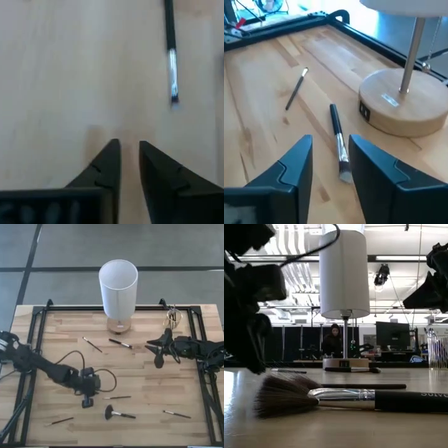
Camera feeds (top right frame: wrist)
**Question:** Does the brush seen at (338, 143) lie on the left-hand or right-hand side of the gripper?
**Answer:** Right

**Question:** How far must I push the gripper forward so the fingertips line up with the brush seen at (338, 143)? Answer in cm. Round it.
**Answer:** ~15 centimetres

